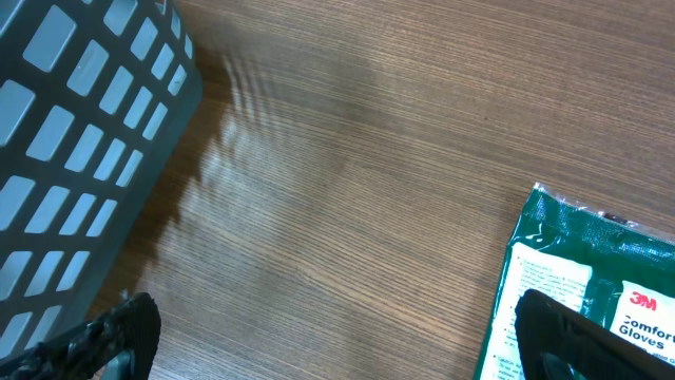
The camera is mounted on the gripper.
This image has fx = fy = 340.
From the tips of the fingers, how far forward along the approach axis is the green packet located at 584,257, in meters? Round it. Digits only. 0.12
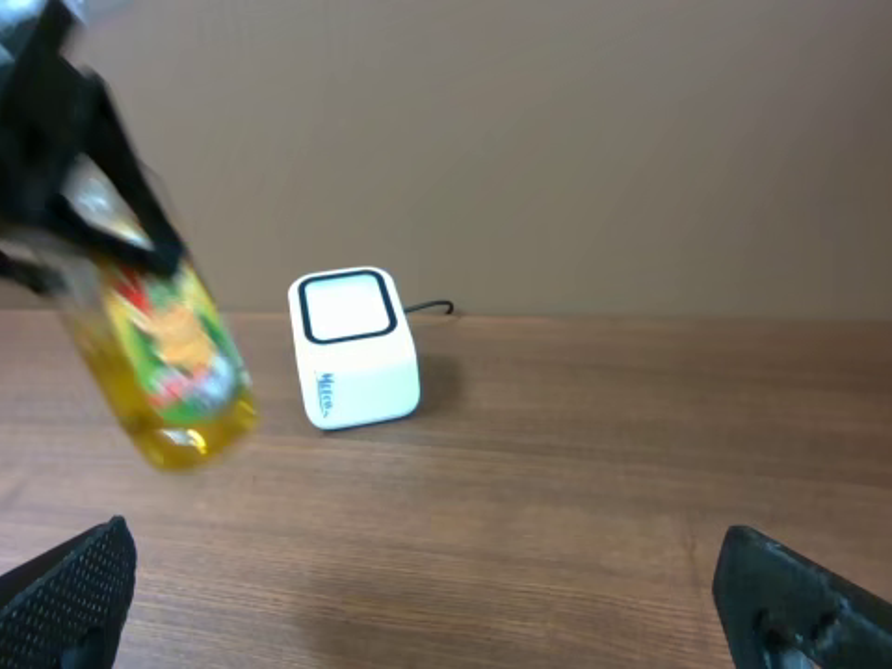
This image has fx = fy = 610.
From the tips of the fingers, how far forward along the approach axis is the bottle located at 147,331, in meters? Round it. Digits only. 0.13
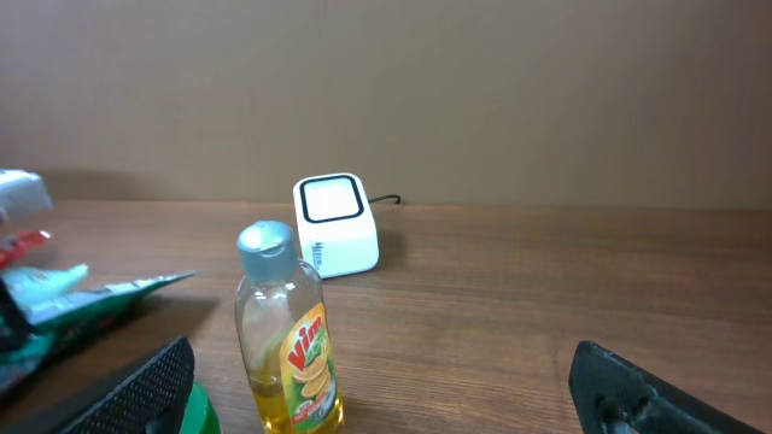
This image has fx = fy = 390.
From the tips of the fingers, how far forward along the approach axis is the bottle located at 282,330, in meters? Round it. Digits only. 0.11
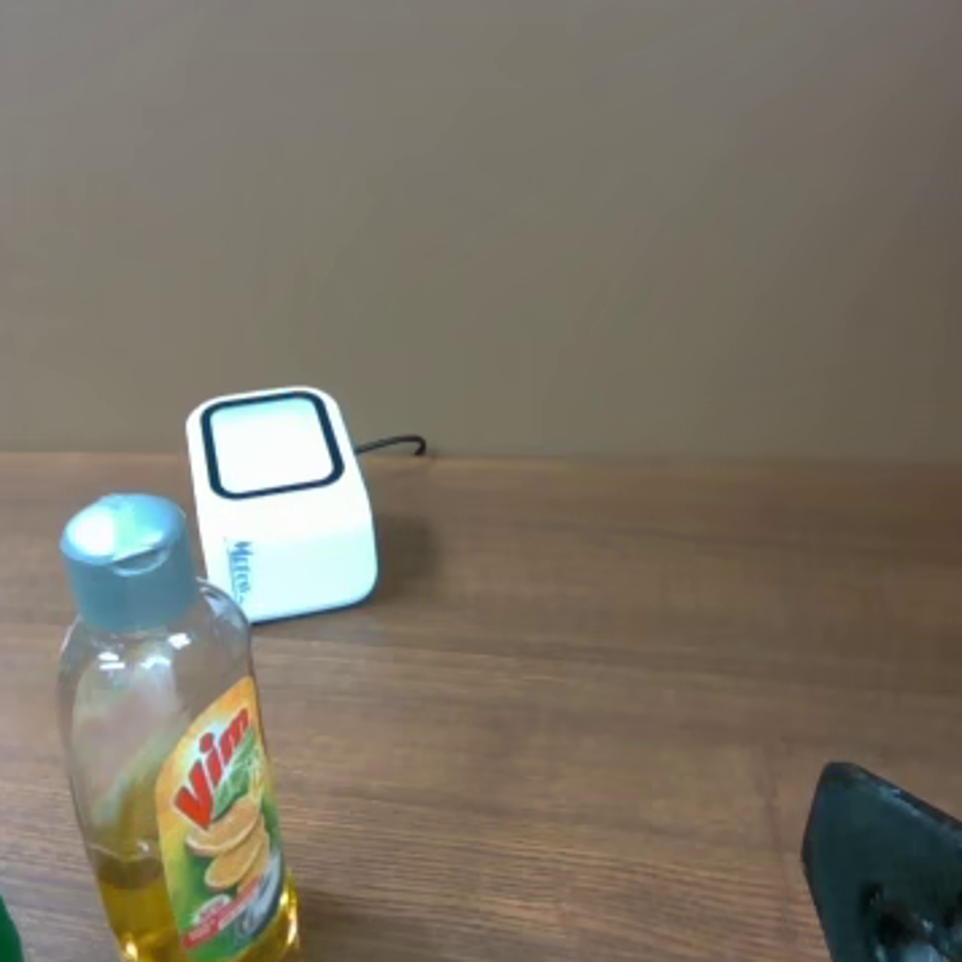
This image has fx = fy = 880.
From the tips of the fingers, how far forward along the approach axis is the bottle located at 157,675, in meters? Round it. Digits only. 0.11
